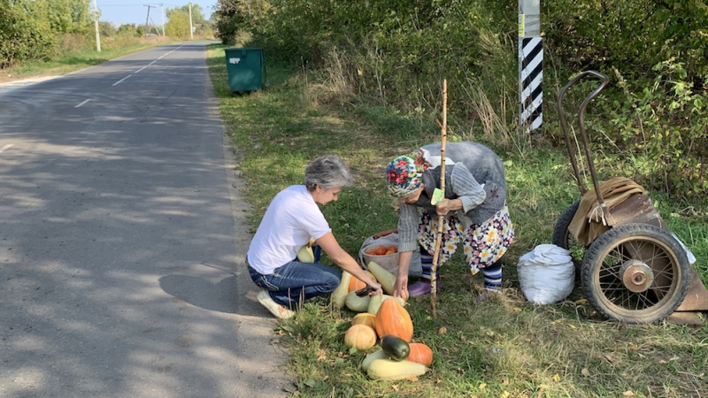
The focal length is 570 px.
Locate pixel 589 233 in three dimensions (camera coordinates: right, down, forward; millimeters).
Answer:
(1658, 240, 4031)

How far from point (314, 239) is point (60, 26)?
41.9 meters

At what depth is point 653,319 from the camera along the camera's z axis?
375cm

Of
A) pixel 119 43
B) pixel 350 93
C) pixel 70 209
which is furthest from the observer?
pixel 119 43

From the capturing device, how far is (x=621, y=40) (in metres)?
7.30

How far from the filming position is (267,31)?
79.4ft

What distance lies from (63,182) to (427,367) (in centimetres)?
605

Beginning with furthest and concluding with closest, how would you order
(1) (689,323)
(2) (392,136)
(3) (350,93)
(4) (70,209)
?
(3) (350,93), (2) (392,136), (4) (70,209), (1) (689,323)

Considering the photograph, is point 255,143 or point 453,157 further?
point 255,143

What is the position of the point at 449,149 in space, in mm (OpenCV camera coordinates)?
(678, -356, 4086)

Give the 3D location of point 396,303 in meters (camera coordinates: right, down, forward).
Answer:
(0.27, 0.68, 3.70)

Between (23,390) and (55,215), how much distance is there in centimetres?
344

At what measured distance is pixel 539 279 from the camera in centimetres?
414

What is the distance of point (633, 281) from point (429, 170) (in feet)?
4.96

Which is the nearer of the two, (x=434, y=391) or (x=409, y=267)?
(x=434, y=391)

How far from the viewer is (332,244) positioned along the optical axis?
386cm

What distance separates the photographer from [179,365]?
347 cm

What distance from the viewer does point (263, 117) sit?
12.7 meters

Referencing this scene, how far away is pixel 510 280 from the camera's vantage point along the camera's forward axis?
452 centimetres

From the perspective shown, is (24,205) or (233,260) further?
(24,205)

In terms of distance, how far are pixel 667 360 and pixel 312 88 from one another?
39.1 ft

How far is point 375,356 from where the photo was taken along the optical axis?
341 cm

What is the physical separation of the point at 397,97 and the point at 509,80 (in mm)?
3960
